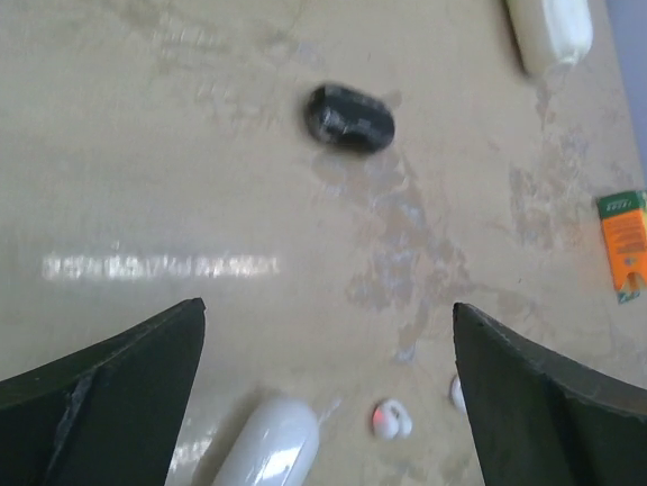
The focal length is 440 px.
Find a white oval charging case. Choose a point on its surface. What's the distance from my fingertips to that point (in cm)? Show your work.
Where the fingertips would meet: pixel (326, 311), depth: about 14.8 cm
White oval charging case: pixel (267, 465), depth: about 19.9 cm
Forward = object depth - fingertip depth = 19.9 - 14.8 = 5.1 cm
Right of the fingertips: about -3.0 cm
Down from the fingertips: about 7.9 cm
Straight-line distance = sqrt(forward^2 + right^2 + down^2) = sqrt(5.1^2 + (-3.0)^2 + 7.9^2) = 9.9 cm
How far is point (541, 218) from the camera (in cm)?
44.6
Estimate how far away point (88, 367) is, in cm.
8.5
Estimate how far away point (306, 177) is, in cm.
27.3
